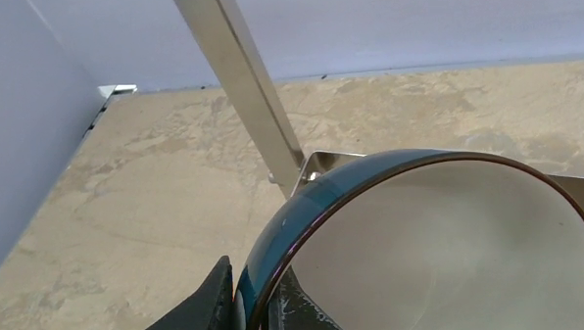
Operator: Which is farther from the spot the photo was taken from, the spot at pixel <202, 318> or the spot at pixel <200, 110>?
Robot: spot at pixel <200, 110>
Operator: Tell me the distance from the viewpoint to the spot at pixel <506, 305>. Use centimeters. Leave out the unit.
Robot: 15.4
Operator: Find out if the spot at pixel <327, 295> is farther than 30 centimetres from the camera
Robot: No
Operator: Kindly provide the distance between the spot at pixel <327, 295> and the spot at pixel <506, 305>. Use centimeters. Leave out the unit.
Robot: 6.7
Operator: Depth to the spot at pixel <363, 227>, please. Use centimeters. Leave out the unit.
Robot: 14.9
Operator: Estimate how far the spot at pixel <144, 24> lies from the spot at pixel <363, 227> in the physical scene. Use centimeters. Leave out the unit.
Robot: 37.3
